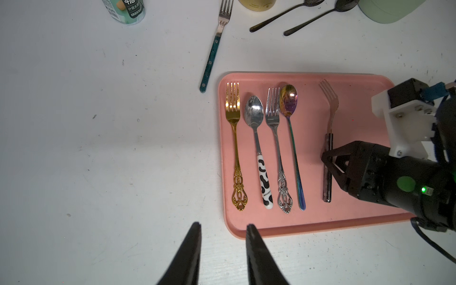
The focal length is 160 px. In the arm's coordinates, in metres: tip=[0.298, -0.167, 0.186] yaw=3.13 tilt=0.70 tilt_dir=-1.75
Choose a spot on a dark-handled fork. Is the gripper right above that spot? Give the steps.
Dark-handled fork: at (333, 105)
Spot straight below the gripper: (211, 197)
Gap right in the picture ≈ 0.244 m
Gap up in the picture ≈ 0.161 m
Picture right, in the arm's axes = (cos(yaw), sin(yaw)) = (cos(3.13), sin(3.13)) = (-1.000, 0.012)
Picture up, in the arm's axes = (-sin(yaw), cos(yaw)) = (-0.012, -1.000)
Move = gap right × picture right + gap up × picture up = 0.244 × (-1.000, 0.012) + 0.161 × (-0.012, -1.000) = (-0.246, -0.158) m
Target = tip + move = (0.298, -0.167) + (-0.246, -0.158) = (0.052, -0.325) m
Length of the move = √((-0.246)² + (-0.158)²) = 0.292 m
Lined up (within 0.02 m)? 0.292 ≥ 0.02, so no
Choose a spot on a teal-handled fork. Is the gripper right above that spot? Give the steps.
Teal-handled fork: at (212, 54)
Spot straight below the gripper: (211, 197)
Gap right in the picture ≈ -0.002 m
Gap up in the picture ≈ 0.249 m
Picture right, in the arm's axes = (cos(yaw), sin(yaw)) = (cos(3.13), sin(3.13)) = (-1.000, 0.012)
Picture up, in the arm's axes = (-sin(yaw), cos(yaw)) = (-0.012, -1.000)
Move = gap right × picture right + gap up × picture up = -0.002 × (-1.000, 0.012) + 0.249 × (-0.012, -1.000) = (-0.001, -0.249) m
Target = tip + move = (0.298, -0.167) + (-0.001, -0.249) = (0.297, -0.416) m
Length of the move = √((-0.001)² + (-0.249)²) = 0.249 m
Lined up (within 0.02 m)? 0.249 ≥ 0.02, so no
